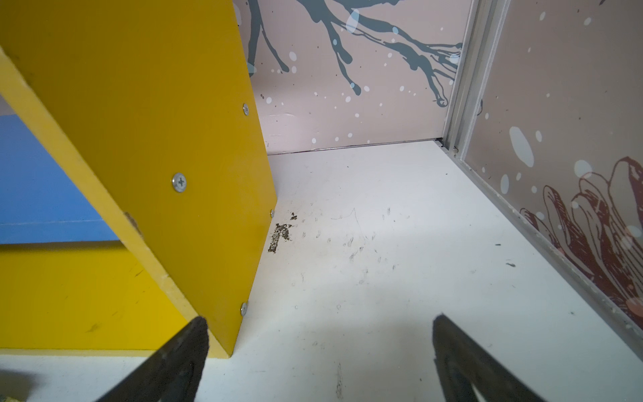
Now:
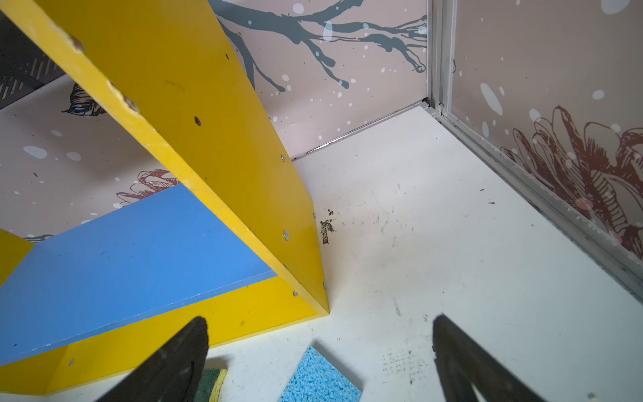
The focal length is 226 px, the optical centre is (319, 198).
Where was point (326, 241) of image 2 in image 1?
[272, 249]
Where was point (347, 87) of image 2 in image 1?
[358, 94]
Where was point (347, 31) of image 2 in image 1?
[374, 29]
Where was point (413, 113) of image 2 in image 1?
[424, 146]
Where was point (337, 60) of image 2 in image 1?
[355, 58]
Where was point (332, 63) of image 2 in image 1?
[348, 59]
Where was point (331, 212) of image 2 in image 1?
[294, 217]
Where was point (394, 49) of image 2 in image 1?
[419, 69]
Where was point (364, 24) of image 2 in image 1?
[394, 28]
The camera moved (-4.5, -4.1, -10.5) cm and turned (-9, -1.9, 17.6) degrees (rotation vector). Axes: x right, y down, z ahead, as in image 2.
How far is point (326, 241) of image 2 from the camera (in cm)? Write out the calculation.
Match in image 1: (272, 249)
Lens distortion: small
Without the rotation = (272, 249) rotated by (9, 1.9, -17.6) degrees = (293, 223)
Disparity in x = 293 − 326 = -33 px
Pixels from centre = 293 − 319 = -26 px
Depth = (focal length × move right − pixels from centre × move ahead) / disparity = (226 × (-4.5) − (-26) × (-10.5)) / (-33) = (-1017 − 273) / (-33) = -1290 / (-33) = 39.1 cm
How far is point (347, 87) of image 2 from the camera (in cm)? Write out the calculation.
Match in image 1: (358, 94)
Lens distortion: small, but non-square pixels can throw off triangulation
Depth by eye ≈ 51.5 cm
